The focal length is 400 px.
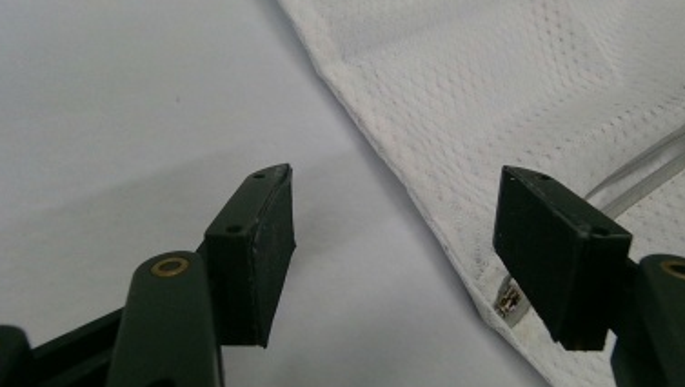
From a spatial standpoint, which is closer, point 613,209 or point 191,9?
point 191,9

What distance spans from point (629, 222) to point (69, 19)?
0.236 meters

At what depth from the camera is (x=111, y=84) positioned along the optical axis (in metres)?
0.131

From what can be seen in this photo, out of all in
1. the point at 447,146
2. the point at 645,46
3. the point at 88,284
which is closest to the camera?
the point at 88,284

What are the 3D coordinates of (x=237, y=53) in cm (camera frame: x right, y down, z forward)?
(-3.9, -5.2, 14.8)

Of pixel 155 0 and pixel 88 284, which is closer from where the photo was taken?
pixel 88 284

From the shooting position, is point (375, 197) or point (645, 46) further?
point (645, 46)

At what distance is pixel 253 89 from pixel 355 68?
0.041 m

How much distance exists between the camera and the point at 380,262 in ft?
0.450

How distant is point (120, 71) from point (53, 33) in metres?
0.024

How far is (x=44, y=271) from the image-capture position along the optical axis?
110 mm

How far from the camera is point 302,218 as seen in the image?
13.5 cm

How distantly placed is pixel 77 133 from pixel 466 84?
14.8cm

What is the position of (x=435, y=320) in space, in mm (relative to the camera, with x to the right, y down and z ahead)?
(32, 44, 136)

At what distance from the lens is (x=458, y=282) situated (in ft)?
0.469

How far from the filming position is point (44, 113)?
12.3 centimetres

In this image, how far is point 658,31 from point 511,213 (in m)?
0.219

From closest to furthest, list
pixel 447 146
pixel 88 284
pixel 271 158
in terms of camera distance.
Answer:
pixel 88 284, pixel 271 158, pixel 447 146

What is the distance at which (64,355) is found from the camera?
6.2cm

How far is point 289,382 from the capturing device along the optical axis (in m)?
0.117

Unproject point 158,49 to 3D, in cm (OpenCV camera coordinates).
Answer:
(-6.4, -5.0, 14.0)

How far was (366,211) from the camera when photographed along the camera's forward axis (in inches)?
5.57

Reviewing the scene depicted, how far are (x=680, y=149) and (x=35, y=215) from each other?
27.2cm
